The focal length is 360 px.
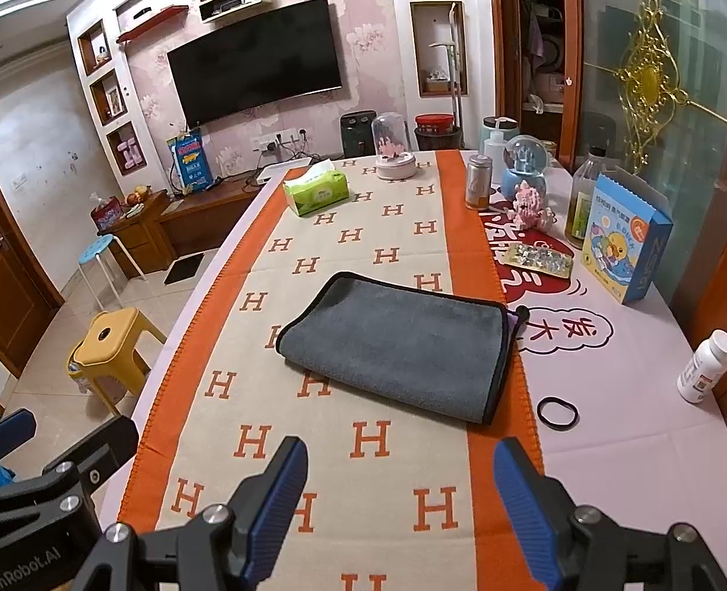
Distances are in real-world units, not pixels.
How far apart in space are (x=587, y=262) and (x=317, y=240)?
0.51 m

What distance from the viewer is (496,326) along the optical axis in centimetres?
45.3

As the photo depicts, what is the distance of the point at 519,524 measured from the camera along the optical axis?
0.266ft

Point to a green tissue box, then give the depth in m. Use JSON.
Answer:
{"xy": [316, 187], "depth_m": 0.805}

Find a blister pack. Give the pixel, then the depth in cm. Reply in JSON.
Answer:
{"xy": [540, 257], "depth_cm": 56.7}

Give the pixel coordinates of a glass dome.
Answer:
[393,146]

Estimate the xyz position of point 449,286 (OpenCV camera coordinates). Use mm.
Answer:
(133, -16, 555)

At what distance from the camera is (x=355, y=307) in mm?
533

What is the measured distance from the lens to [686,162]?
398 mm

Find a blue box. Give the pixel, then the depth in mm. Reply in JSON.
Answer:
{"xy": [625, 237], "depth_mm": 425}

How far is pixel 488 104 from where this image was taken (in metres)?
1.77

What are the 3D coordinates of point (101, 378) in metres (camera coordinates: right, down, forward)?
(-1.251, 0.330, 1.339)

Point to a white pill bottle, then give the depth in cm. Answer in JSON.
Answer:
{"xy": [704, 366], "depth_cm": 28.0}

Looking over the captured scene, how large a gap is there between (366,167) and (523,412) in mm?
826

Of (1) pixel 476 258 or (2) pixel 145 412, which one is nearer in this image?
(2) pixel 145 412

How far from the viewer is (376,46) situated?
70.92 inches

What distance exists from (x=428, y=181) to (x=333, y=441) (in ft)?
2.25

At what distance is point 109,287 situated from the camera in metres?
2.41

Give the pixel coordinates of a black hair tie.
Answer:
(558,412)

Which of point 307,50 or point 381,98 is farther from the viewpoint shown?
point 381,98

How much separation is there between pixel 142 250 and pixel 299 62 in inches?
64.45

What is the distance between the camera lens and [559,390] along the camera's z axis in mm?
380

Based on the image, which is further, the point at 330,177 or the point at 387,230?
the point at 330,177
